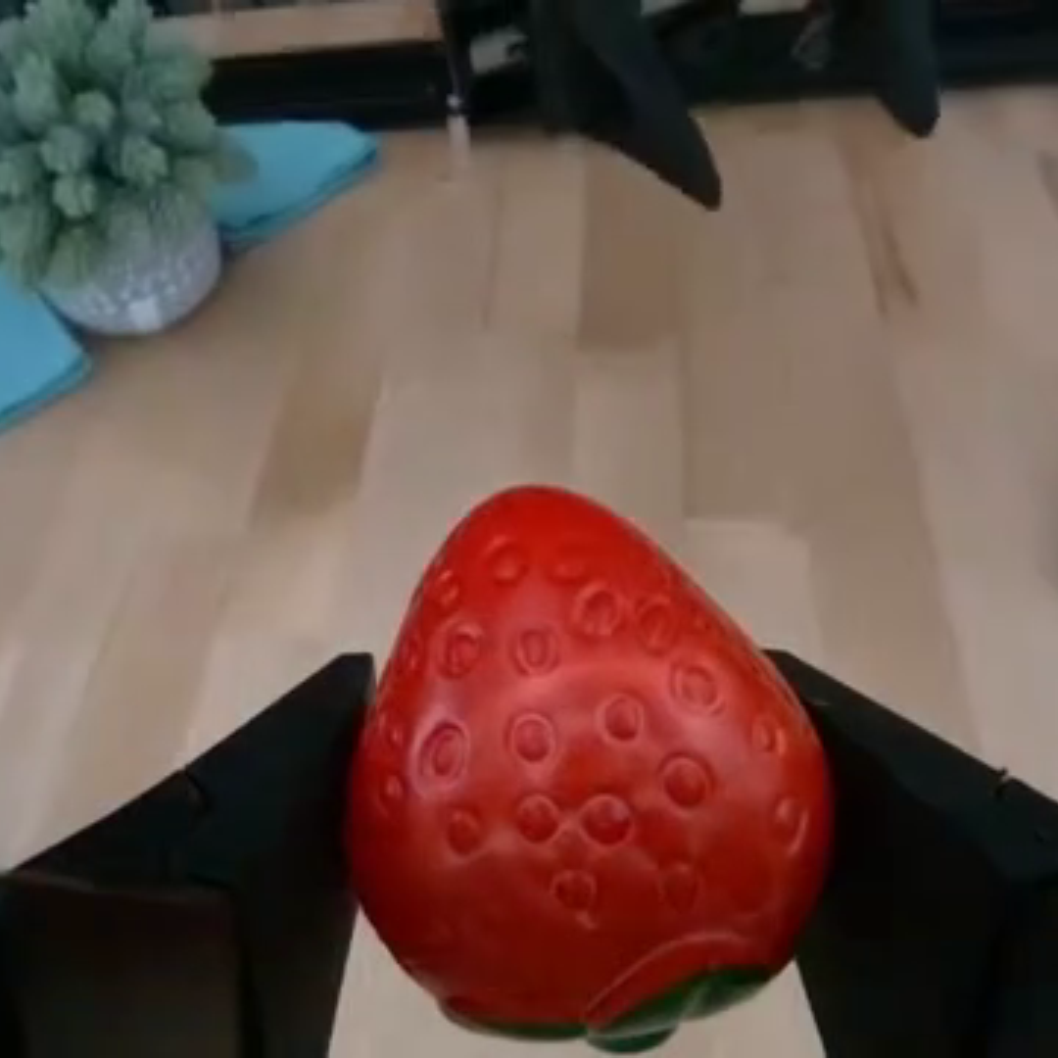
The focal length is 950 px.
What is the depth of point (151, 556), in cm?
41.5
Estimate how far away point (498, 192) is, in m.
0.54
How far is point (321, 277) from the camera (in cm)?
51.5
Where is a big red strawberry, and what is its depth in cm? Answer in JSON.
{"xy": [592, 806], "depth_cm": 7.1}
